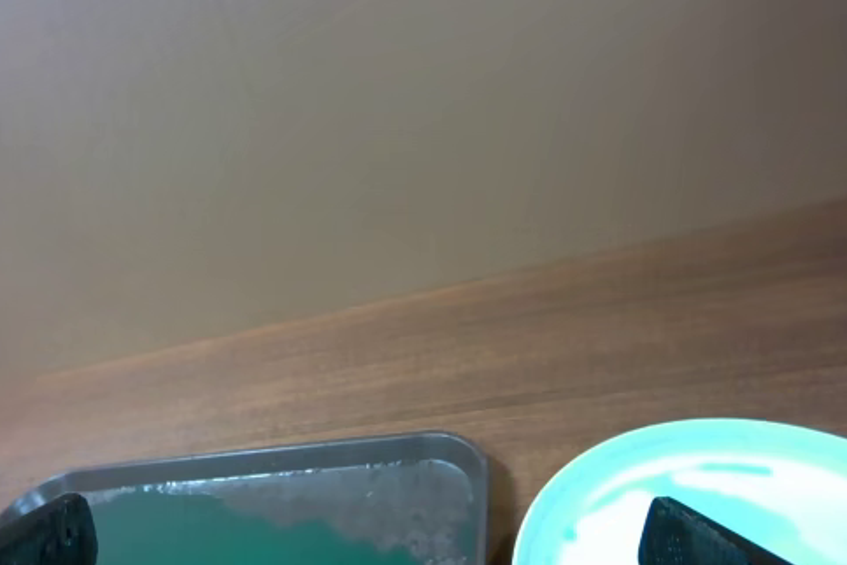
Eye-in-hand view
Query: In this picture, the blue plate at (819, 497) is left of the gripper or right?
Result: right
Query: find the forward offset of the blue plate from the fingertips along the gripper's axis
Answer in cm.
Result: 13.2
